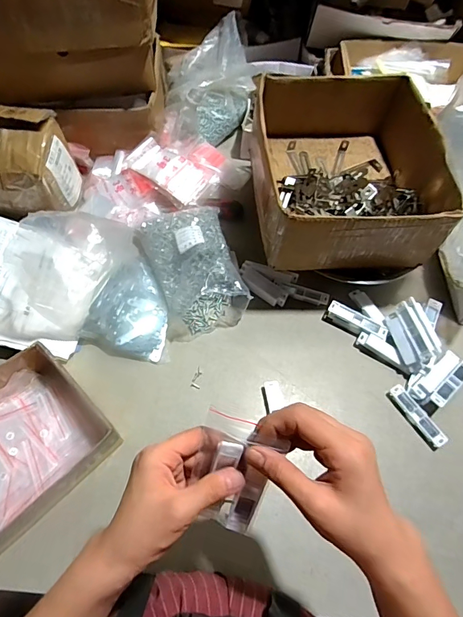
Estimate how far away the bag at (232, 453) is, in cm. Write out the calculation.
Opposite edges: (249, 419), (207, 519)
Real span ≈ 9.6 cm
Span in the image = √((249 − 207)² + (519 − 419)²) = 108 px
Focal length ≈ 400 px
Distance from the camera = focal length × real span / span in the image = 400 × 9.6 / 108 = 35.6 cm
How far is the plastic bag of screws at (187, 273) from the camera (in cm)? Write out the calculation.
Opposite edges: (176, 211), (213, 331)
Real span ≈ 21.0 cm
Span in the image = √((213 − 176)² + (331 − 211)²) = 126 px
Distance from the camera = focal length × real span / span in the image = 400 × 21.0 / 126 = 66.7 cm
